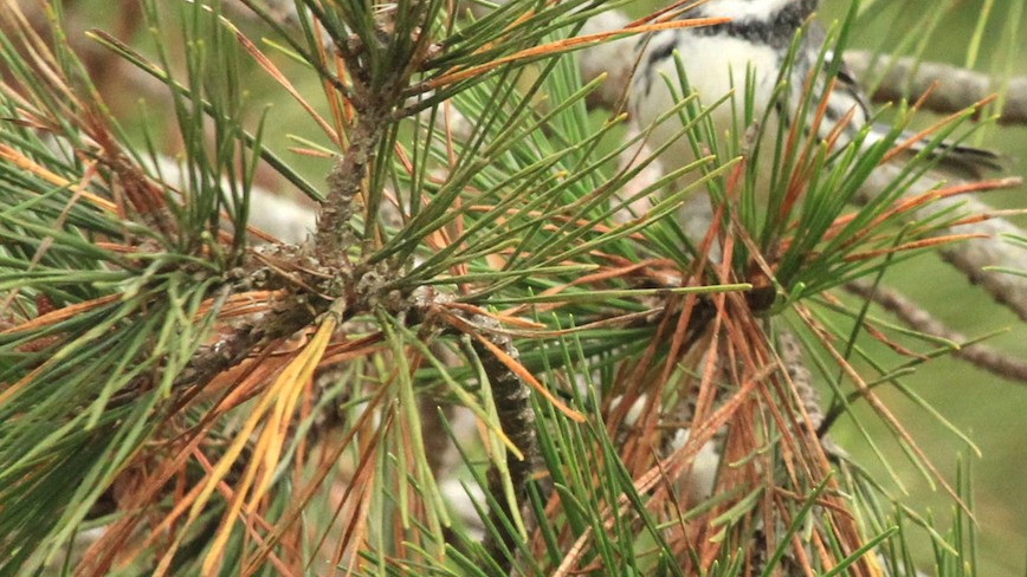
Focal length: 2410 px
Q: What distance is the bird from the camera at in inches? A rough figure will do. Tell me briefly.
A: Looks like 18 inches.
